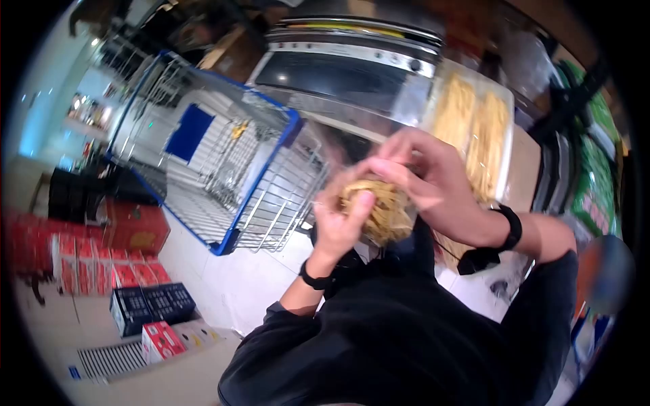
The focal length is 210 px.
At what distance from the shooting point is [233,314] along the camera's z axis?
1.355 metres

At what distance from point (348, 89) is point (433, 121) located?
216 millimetres

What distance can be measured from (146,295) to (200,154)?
1183 mm

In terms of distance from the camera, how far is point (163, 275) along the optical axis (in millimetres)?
1535

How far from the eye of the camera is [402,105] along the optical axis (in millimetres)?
375

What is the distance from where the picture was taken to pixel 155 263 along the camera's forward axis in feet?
5.191

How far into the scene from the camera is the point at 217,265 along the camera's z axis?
4.708ft

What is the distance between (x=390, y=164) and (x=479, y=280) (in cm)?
127.9

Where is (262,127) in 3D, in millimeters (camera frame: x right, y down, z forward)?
(-268, -367, 932)

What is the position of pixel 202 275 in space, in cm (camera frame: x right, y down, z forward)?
(-96.4, 60.0, 147.2)

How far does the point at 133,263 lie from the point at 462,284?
8.478ft

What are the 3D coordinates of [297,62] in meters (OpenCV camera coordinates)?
(-0.057, -0.379, 0.468)

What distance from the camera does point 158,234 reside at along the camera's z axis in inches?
60.58

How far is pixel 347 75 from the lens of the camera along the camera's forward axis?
41.1cm

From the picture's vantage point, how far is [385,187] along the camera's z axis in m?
0.240

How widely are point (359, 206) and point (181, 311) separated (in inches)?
69.32

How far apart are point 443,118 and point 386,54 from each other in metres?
0.203

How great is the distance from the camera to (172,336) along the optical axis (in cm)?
90.8
